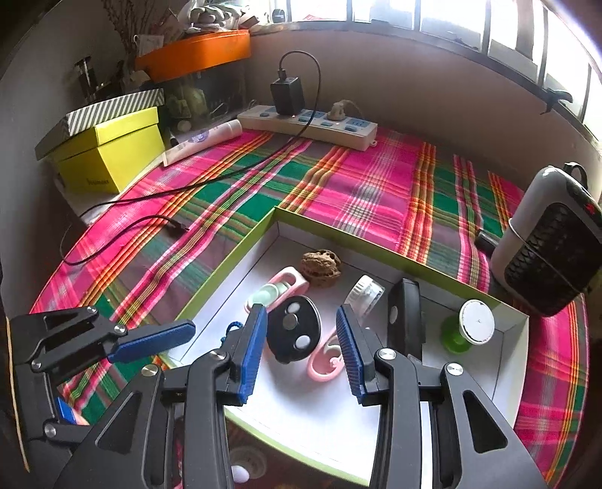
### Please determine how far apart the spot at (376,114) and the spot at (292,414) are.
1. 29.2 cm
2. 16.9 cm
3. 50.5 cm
3.

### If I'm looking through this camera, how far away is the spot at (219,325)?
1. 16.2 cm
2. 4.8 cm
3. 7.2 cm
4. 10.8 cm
1.

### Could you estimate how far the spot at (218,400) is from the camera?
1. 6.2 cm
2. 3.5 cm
1.

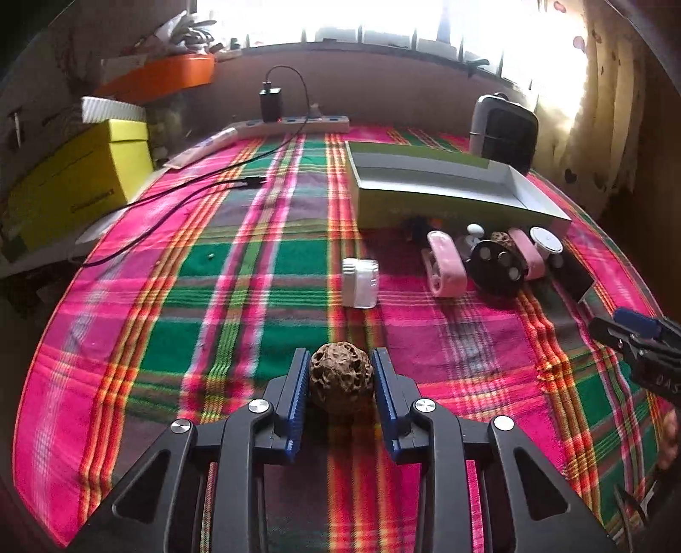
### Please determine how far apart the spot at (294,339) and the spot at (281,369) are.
1.9 cm

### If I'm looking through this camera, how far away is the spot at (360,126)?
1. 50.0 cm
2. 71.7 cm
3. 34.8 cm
1.

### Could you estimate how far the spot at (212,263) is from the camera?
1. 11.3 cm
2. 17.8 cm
2.

